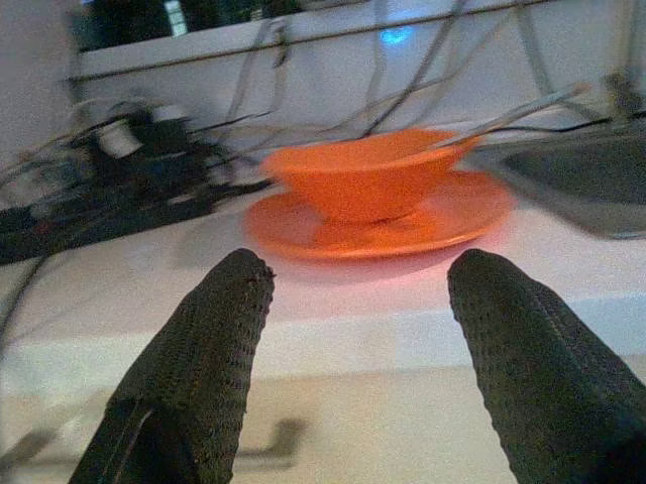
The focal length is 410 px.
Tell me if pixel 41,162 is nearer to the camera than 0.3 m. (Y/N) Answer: N
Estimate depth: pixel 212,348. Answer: 0.067 m
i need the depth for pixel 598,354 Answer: 0.063 m
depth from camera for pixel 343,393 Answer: 0.242 m
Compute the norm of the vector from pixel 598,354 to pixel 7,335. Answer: 0.322 m
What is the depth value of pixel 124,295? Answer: 0.296 m
